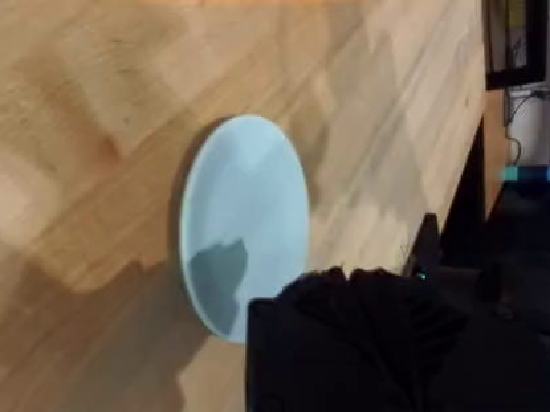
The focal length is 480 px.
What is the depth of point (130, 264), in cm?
18.9
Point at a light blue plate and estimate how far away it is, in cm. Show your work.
Location: (244, 227)
Edges: (243, 115), (243, 342)
Size in pixels = 342 − 115 = 227 px
Physical size ≈ 11.4 cm
Distance = focal length × physical size ÷ size in pixels = 480 × 11.4 ÷ 227 = 24.1 cm
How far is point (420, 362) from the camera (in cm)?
14.0
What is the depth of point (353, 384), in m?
0.131
